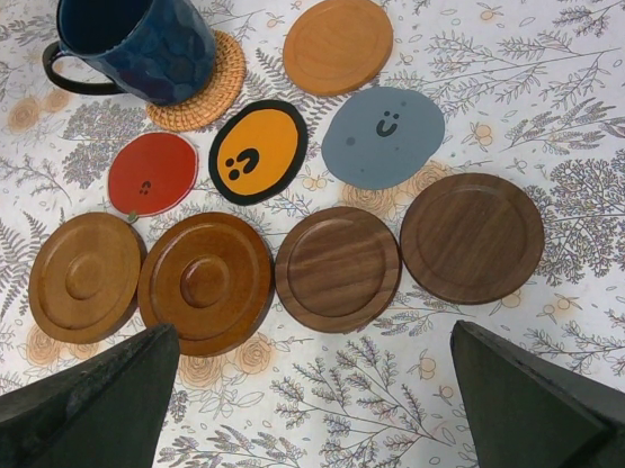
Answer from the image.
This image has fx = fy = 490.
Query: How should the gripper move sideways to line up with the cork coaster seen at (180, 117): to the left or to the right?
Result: Left
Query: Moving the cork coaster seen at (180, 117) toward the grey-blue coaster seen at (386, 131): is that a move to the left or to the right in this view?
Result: Right
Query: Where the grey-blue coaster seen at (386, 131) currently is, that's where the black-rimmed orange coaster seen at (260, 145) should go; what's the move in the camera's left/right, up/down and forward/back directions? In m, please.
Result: 0.096 m right / 0.004 m up / 0.027 m back
